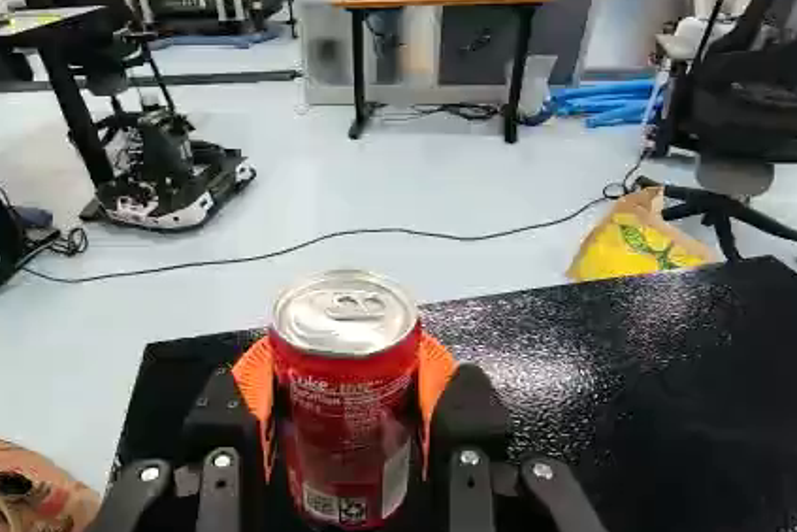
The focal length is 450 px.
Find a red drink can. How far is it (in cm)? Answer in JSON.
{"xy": [349, 415], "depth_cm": 16.5}
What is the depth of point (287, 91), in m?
3.443
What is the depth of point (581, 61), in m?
2.699
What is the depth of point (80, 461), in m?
1.114
